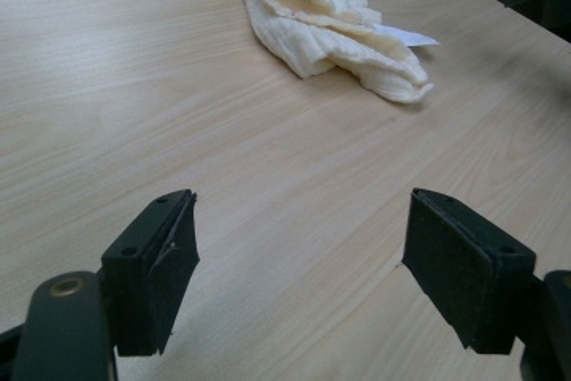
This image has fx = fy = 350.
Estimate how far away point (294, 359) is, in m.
0.144
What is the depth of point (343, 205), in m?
0.197
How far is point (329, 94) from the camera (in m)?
0.255
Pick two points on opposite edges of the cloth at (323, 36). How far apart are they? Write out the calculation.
Actual size ~ 14.4 cm
Edges: (250, 17), (417, 60)
Size in the image = sqrt((417 - 250)**2 + (60 - 17)**2) = 172 px
